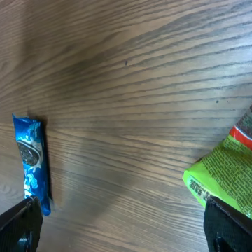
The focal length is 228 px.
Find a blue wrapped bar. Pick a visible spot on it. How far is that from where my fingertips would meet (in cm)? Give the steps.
Where the fingertips would meet: pixel (121, 208), depth ≈ 9.5 cm
Blue wrapped bar: pixel (33, 164), depth ≈ 38.2 cm
Forward = object depth - fingertip depth = 38.2 - 9.5 = 28.7 cm
Right of the fingertips ≈ -14.9 cm
Down from the fingertips ≈ 3.2 cm
Total distance = √(forward² + right² + down²) = √(28.7² + (-14.9)² + 3.2²) = 32.5 cm
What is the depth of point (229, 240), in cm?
7.4
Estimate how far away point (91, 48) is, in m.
0.275
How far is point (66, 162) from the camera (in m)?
0.373
